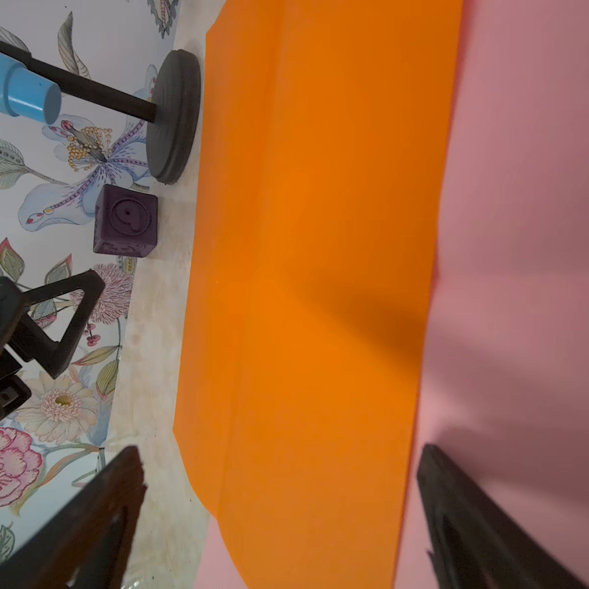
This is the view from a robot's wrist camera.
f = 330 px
Turn this picture through a half turn: is the block at (125,209) then on the left or right of it?

Right

Counting pixel columns from the left edge, does the block at (125,209) come before the middle column?

Yes

